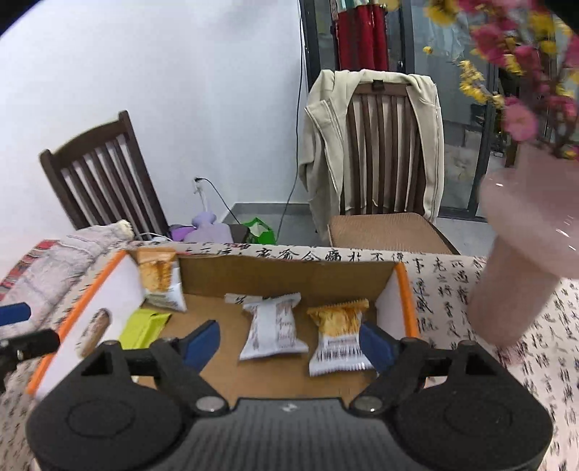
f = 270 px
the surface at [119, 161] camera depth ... 0.77 metres
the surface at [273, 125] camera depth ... 1.41 metres
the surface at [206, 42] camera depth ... 1.08 metres
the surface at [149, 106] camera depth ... 0.89 metres
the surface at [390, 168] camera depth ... 0.90 metres
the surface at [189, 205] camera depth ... 1.30 metres
